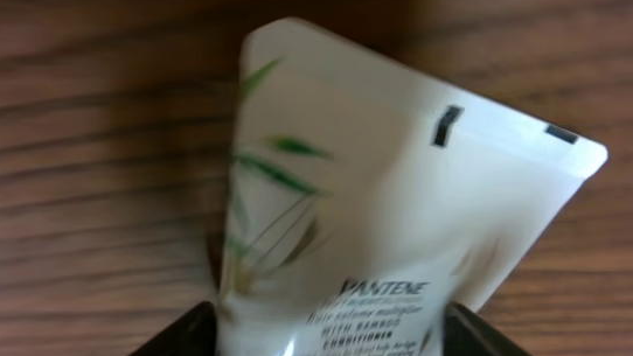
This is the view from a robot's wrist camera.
the point at column 540, row 339 distance from viewpoint (mm) = 117
the point at column 597, row 221 depth (mm) = 93
farthest of the point at column 29, row 318 and the point at column 256, row 124 = point at column 29, row 318
